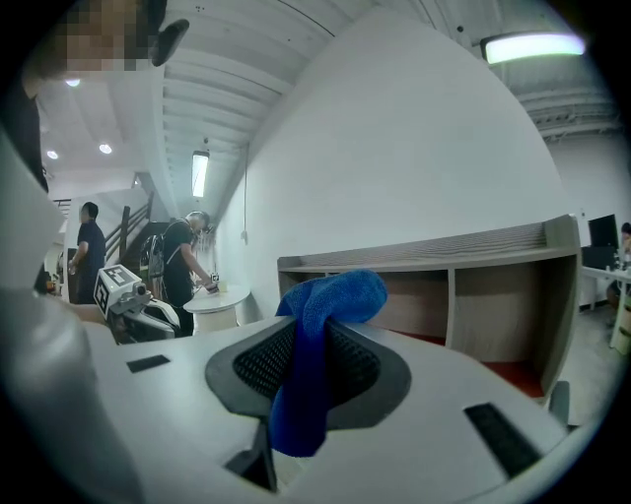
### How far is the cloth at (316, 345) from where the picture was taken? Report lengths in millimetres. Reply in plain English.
The cloth at (316, 345) has a depth from the camera of 95 mm.

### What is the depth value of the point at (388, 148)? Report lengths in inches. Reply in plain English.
From where the picture was taken, the point at (388, 148) is about 15.8 in away.

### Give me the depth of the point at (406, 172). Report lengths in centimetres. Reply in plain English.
The camera sees the point at (406, 172) at a depth of 37.0 cm.

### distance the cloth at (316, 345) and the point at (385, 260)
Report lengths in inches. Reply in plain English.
Between the cloth at (316, 345) and the point at (385, 260), the distance is 15.0 in.

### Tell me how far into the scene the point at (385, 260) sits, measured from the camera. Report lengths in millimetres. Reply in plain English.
The depth of the point at (385, 260) is 414 mm.

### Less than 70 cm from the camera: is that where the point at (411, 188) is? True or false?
True.

